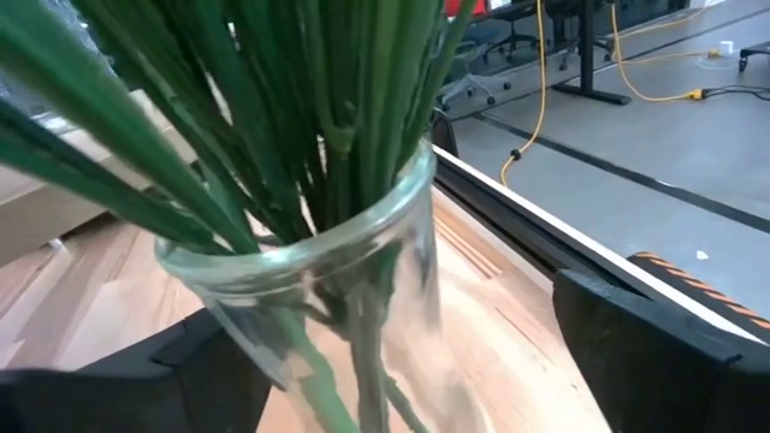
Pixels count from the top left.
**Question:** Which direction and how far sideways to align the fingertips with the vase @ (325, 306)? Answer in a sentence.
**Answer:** Seen from the wrist camera, the vase @ (325, 306) is offset from the fingertips by 0.9 in to the left.

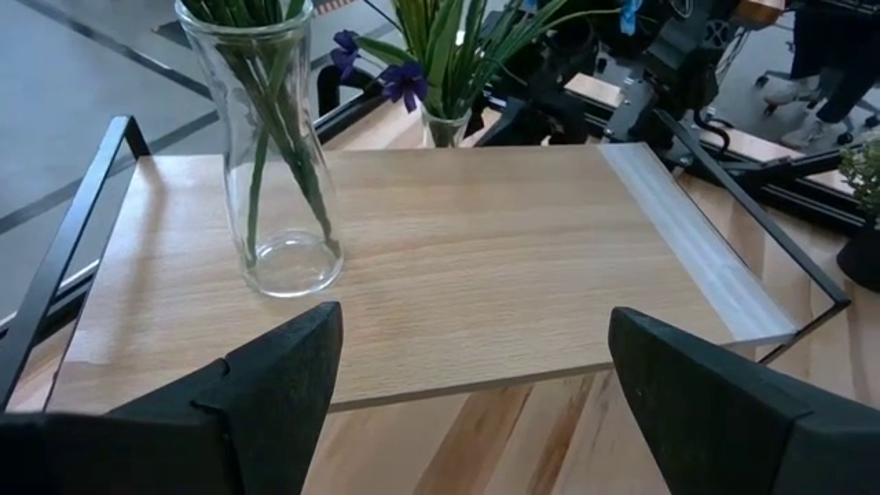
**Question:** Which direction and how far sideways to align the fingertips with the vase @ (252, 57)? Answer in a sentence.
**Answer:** Seen from the wrist camera, the vase @ (252, 57) is offset from the fingertips by 3.1 in to the left.

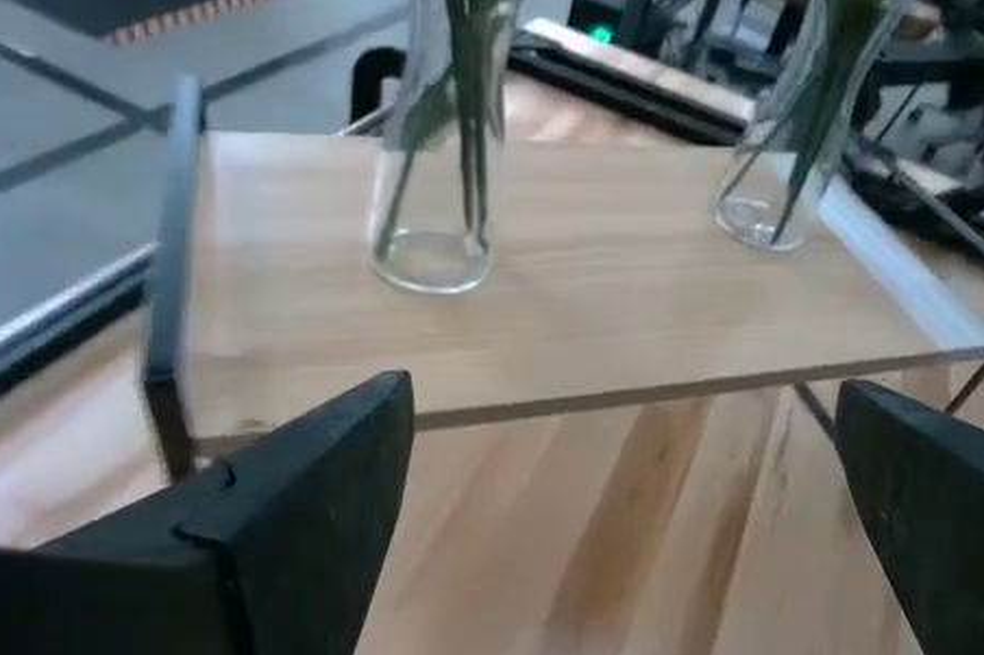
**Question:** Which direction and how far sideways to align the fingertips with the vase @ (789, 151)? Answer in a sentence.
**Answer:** Seen from the wrist camera, the vase @ (789, 151) is offset from the fingertips by 4.1 in to the right.

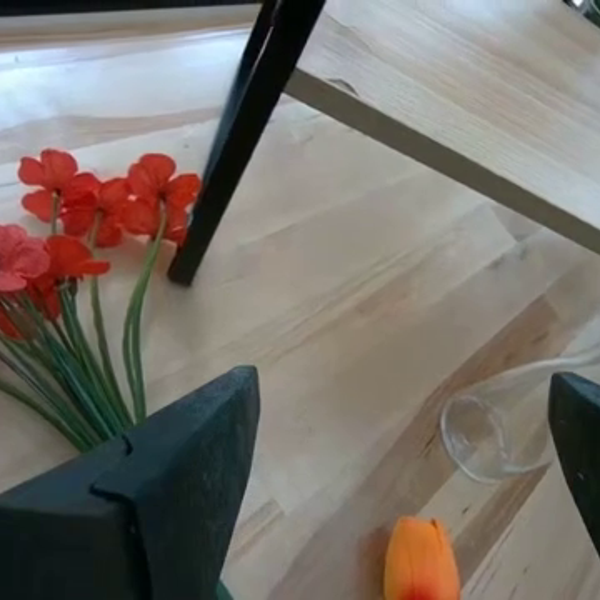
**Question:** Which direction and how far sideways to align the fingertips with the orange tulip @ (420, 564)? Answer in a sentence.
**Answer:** Seen from the wrist camera, the orange tulip @ (420, 564) is offset from the fingertips by 0.6 in to the right.

